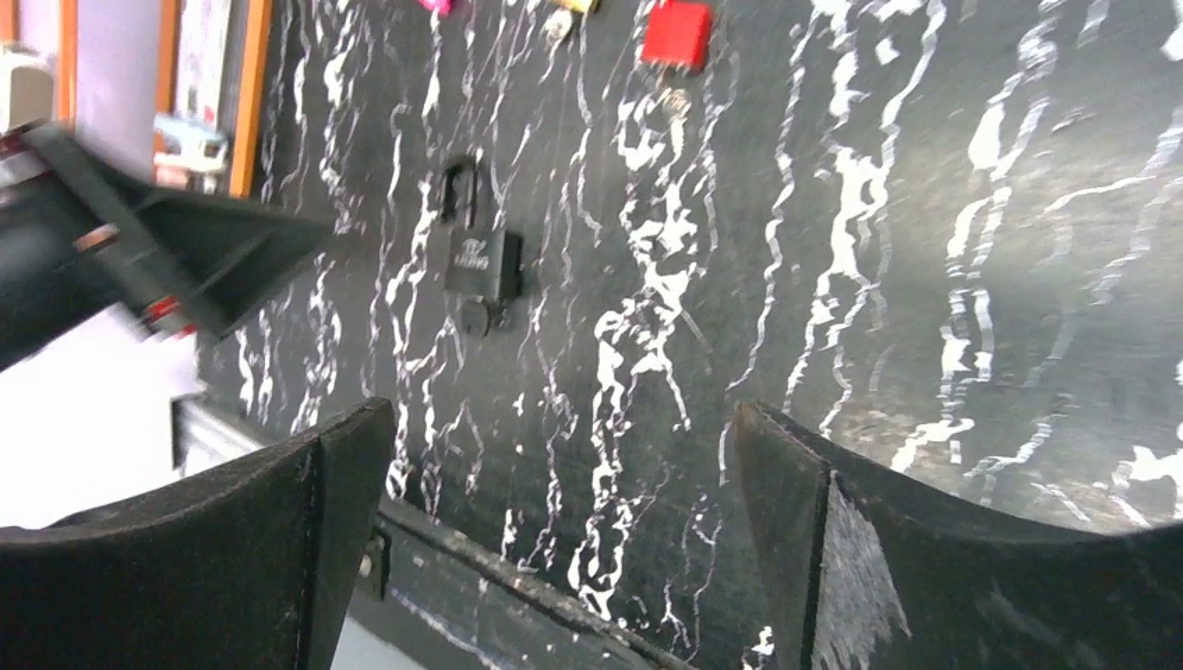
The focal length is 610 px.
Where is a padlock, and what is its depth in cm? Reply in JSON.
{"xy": [671, 56], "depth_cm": 33.3}
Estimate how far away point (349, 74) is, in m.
0.512
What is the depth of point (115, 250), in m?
0.249
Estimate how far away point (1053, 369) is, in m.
0.271
